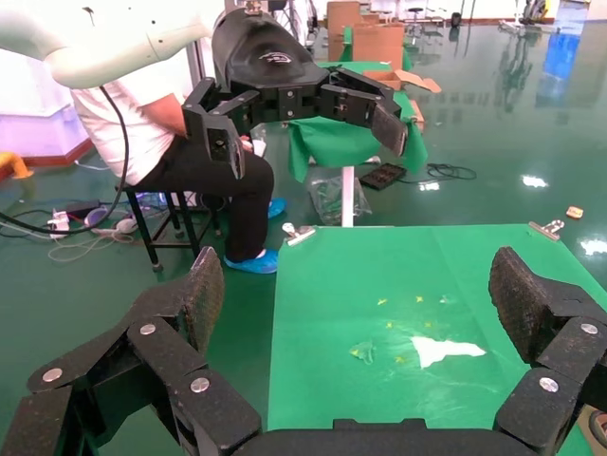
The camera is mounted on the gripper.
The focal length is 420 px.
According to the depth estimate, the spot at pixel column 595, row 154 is 2.86 m from the camera.
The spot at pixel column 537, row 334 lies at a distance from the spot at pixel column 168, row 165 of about 1.34 m.
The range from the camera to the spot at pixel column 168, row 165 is 1.34 m.
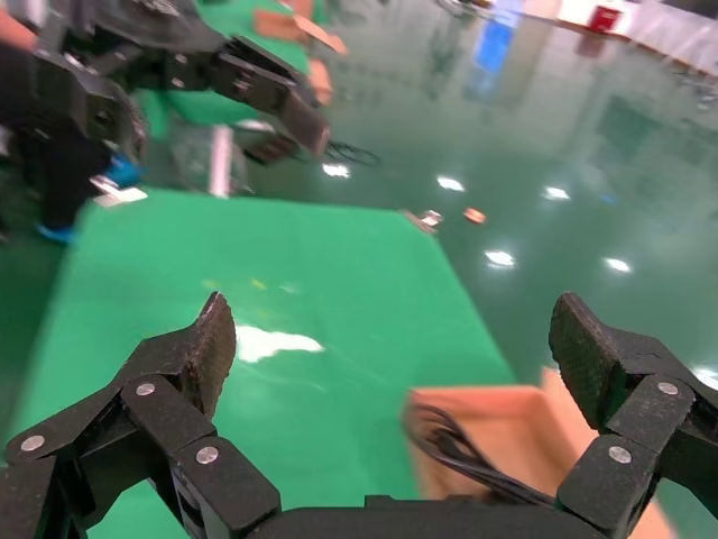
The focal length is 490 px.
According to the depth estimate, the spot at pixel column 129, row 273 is 0.66 m from the camera.
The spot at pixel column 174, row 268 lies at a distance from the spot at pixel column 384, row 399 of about 0.35 m.
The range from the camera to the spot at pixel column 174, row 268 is 0.69 m.
